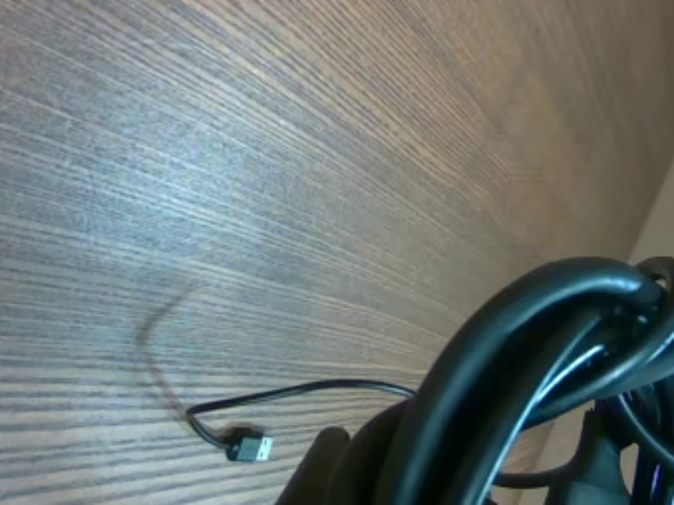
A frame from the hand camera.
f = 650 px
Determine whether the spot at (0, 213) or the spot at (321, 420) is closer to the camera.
The spot at (0, 213).

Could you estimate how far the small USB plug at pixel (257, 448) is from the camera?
About 33.2 cm.

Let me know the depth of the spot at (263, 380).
About 31.7 cm.

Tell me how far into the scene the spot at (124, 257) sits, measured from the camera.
About 22.6 cm.

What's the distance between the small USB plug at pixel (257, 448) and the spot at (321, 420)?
About 5.3 cm.

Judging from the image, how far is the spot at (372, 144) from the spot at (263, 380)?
About 12.6 cm.

